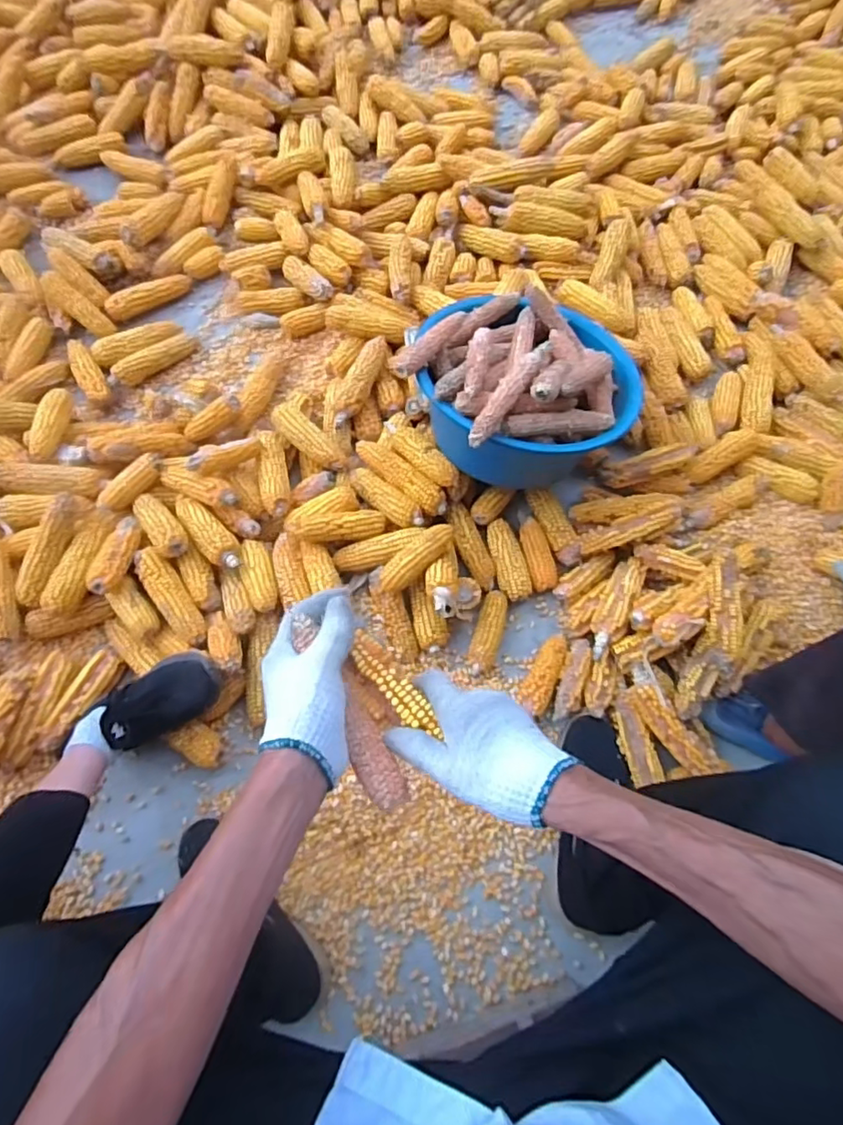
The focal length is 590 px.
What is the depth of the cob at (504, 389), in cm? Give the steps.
Opposite edges: (545, 343), (470, 446)
Physical size ≈ 17.1 cm
Apparent size = √((545 - 470)² + (446 - 343)²) = 127 px
Depth = focal length · physical size / apparent size = 590 · 17.1 / 127 = 79.4 cm
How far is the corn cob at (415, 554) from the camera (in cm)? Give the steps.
Opposite edges: (379, 591), (450, 524)
Physical size ≈ 14.8 cm
Apparent size = √((450 - 379)² + (591 - 524)²) = 98 px
Depth = focal length · physical size / apparent size = 590 · 14.8 / 98 = 89.1 cm
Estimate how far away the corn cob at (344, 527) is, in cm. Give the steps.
Opposite edges: (290, 533), (386, 523)
Physical size ≈ 14.9 cm
Apparent size = √((386 - 290)² + (533 - 523)²) = 97 px
Depth = focal length · physical size / apparent size = 590 · 14.9 / 97 = 90.6 cm
